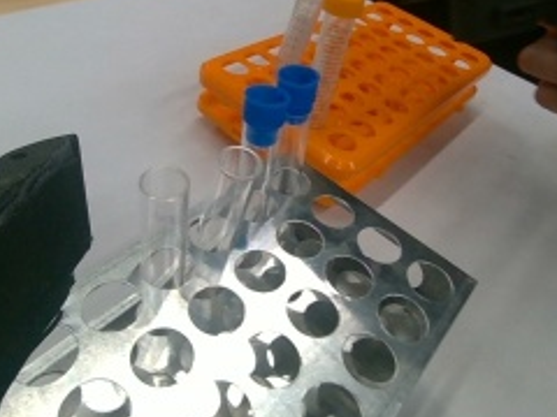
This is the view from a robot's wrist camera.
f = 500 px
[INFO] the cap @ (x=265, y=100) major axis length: 0.9 inches
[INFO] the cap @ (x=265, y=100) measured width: 0.5 inches
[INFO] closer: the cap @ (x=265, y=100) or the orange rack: the cap
